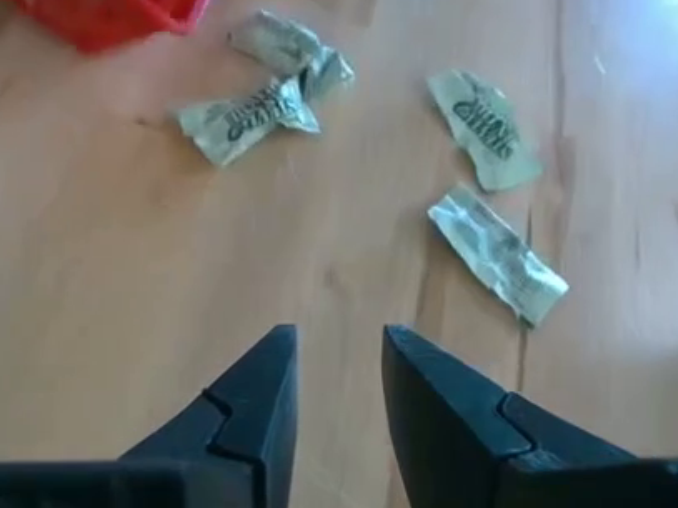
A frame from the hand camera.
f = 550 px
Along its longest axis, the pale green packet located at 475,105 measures 6.0 cm.
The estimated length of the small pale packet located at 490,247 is 6.1 cm.
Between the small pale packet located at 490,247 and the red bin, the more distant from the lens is the small pale packet.
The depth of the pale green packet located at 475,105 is 24.3 cm.
